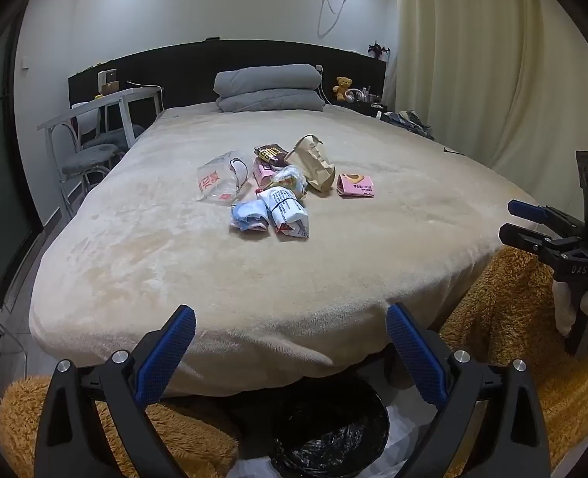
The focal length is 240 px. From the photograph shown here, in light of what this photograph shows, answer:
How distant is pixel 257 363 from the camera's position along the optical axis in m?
0.212

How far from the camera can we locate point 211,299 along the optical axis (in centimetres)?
21.0

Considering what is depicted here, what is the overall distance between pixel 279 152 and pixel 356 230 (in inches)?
7.72

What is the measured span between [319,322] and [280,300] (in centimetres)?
4.5

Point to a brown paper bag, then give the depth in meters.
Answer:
(314, 164), 0.372 meters

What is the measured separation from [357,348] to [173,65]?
2130 mm

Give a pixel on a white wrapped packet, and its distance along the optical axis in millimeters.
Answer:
(289,213), 275 millimeters

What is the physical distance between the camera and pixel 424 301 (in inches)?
11.55

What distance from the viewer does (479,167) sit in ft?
2.589

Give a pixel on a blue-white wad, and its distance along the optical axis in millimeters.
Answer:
(248, 216), 276 millimeters

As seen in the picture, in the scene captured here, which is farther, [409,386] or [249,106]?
[249,106]

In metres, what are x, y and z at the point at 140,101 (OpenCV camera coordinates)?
(-1.252, -1.134, 1.400)

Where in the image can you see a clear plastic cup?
(222, 179)

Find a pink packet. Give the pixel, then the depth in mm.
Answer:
(355,186), 389 mm

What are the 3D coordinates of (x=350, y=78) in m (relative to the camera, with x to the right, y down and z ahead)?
(0.555, -1.567, 1.891)

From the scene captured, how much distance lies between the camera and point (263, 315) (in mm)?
210

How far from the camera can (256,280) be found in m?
0.235

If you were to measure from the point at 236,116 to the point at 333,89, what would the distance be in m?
1.351

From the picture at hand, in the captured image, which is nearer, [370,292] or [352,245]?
[370,292]

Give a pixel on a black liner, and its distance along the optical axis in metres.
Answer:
(330, 431), 0.426 metres

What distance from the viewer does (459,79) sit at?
108.4cm

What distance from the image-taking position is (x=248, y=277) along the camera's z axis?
0.236 m

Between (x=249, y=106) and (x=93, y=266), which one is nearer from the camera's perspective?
(x=93, y=266)
